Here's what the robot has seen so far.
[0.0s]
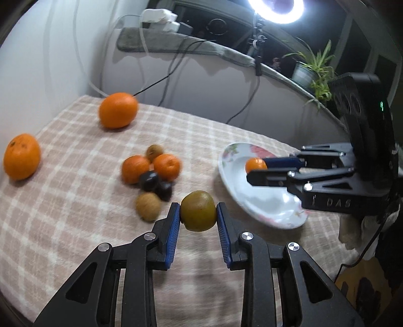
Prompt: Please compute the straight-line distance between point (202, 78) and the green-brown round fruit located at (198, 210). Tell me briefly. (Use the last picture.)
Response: Close to 0.450 metres.

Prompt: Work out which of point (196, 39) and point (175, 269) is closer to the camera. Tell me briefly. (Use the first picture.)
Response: Going with point (175, 269).

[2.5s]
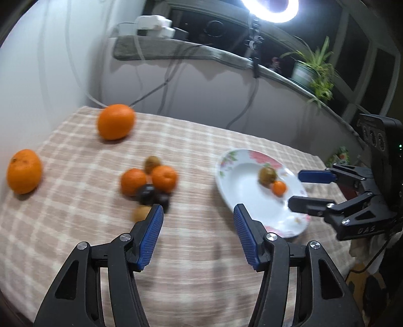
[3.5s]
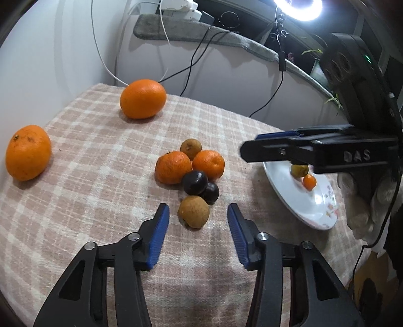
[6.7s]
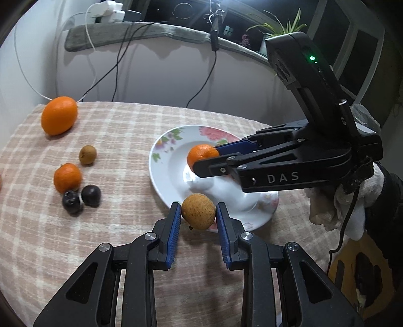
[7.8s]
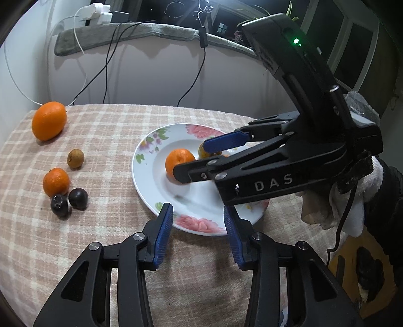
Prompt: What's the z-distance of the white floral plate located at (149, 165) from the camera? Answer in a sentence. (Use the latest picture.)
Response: The depth is 0.179 metres.

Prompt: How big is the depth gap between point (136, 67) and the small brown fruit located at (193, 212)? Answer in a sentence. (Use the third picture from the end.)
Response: It's 0.249 metres deeper.

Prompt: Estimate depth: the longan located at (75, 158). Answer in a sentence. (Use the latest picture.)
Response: I'd say 0.157 metres.

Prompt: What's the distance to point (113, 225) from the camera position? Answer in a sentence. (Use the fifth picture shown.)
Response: It's 0.138 metres away.

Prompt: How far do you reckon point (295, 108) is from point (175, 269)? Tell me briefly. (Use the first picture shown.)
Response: Approximately 0.657 metres.

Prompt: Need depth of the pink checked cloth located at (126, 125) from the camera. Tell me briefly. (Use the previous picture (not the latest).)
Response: Roughly 0.249 metres from the viewpoint.

